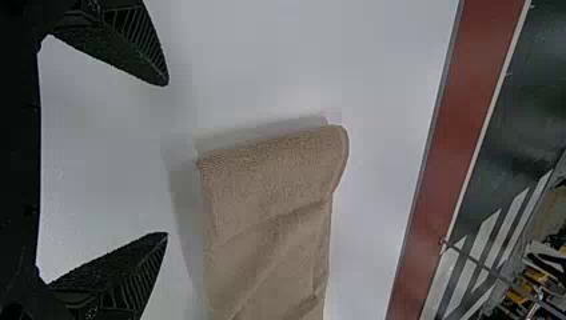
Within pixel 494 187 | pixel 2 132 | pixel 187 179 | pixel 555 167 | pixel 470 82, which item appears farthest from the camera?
pixel 555 167

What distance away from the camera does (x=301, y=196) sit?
0.329 meters

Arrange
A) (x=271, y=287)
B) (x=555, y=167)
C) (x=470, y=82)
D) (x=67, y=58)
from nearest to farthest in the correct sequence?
(x=67, y=58) < (x=271, y=287) < (x=470, y=82) < (x=555, y=167)

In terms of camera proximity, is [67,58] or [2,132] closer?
[2,132]

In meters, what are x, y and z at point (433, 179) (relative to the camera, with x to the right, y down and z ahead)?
(1.282, 0.175, 2.462)

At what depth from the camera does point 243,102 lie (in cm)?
26.9

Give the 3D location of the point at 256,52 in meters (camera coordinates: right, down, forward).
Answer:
(-0.023, -0.095, 0.256)

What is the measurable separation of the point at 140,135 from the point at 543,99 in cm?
431.6

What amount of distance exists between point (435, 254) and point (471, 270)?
63.85 inches

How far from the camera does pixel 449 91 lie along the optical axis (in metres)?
2.043

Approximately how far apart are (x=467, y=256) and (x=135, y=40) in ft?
11.639

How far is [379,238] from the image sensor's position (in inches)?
20.80

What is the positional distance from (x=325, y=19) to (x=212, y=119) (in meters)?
0.147

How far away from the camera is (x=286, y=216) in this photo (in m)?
0.335

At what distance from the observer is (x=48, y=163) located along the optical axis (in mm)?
203

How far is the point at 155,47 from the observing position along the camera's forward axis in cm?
15.8

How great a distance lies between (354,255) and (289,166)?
284 millimetres

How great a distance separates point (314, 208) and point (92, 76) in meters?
0.256

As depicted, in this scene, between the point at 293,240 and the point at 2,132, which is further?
the point at 293,240

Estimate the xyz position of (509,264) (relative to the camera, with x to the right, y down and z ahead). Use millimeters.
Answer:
(4502, 2111, 5699)

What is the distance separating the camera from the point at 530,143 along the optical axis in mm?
3597

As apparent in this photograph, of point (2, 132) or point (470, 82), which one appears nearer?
point (2, 132)

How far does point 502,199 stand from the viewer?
3.861 metres
